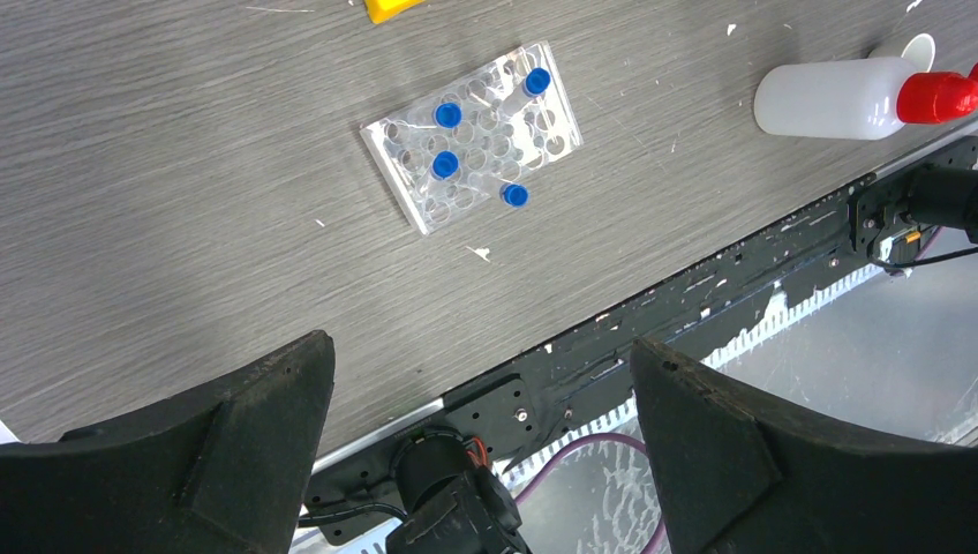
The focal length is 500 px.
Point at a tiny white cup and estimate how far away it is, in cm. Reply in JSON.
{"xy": [918, 45], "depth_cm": 44.9}
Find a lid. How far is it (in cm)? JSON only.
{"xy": [939, 95], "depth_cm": 32.8}
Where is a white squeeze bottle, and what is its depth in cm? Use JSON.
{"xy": [854, 98], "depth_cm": 36.5}
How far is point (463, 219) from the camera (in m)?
0.37
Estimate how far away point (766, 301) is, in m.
0.53
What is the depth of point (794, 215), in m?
0.51
